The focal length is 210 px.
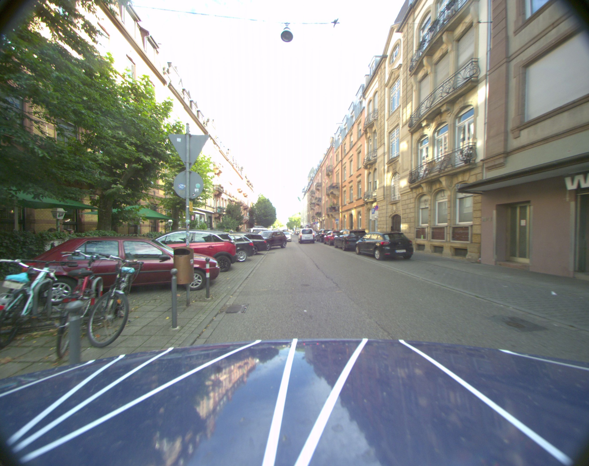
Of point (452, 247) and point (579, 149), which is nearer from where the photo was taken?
point (579, 149)

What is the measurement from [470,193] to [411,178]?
16.8 feet

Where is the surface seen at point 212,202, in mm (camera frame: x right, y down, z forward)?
(-13270, -5197, 33148)

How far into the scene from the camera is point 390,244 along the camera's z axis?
9.80 metres

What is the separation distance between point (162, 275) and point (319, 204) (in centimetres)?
4641

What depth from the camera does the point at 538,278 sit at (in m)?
6.59

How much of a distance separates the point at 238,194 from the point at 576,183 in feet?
170

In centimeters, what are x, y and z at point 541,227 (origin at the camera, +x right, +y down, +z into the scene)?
(781, -24, 658)

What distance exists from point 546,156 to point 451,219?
4.19 m

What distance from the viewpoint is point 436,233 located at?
1142 cm

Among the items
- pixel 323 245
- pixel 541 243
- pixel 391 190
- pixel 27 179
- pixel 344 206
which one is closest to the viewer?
pixel 27 179

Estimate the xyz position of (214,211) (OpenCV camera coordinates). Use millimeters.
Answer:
(-13261, -3854, 33826)

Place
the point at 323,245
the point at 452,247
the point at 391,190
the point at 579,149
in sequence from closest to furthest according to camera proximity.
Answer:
the point at 579,149
the point at 452,247
the point at 391,190
the point at 323,245

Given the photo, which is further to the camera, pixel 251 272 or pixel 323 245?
pixel 323 245

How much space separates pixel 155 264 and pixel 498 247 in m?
11.6

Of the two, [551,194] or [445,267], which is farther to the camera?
[445,267]

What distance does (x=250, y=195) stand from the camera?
68836 millimetres

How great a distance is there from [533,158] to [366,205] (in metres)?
14.1

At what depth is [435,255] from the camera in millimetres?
11304

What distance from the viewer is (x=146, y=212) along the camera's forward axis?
13.8m

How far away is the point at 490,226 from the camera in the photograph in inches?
323

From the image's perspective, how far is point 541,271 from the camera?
6.57 metres

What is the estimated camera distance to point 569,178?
5877 millimetres
